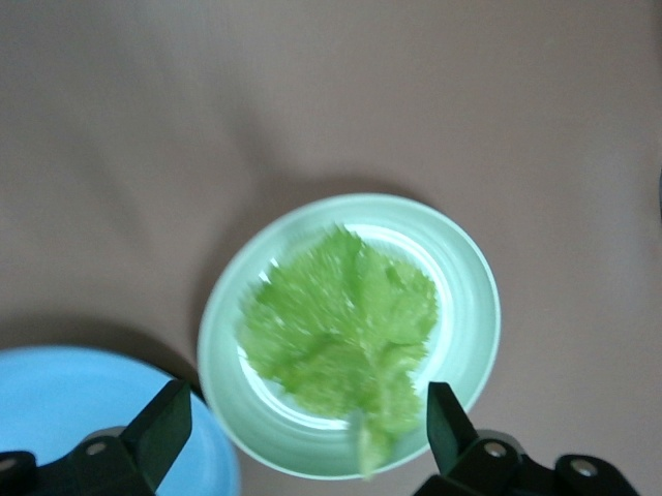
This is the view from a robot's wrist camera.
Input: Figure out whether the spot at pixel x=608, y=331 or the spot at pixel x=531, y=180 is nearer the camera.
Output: the spot at pixel x=531, y=180
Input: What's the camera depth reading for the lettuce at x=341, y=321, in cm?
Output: about 25.8 cm
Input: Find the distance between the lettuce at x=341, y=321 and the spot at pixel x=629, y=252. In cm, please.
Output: about 24.9 cm
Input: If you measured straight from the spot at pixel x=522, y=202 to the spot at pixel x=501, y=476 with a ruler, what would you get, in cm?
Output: about 23.5 cm
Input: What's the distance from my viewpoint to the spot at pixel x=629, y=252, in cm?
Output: about 32.4 cm
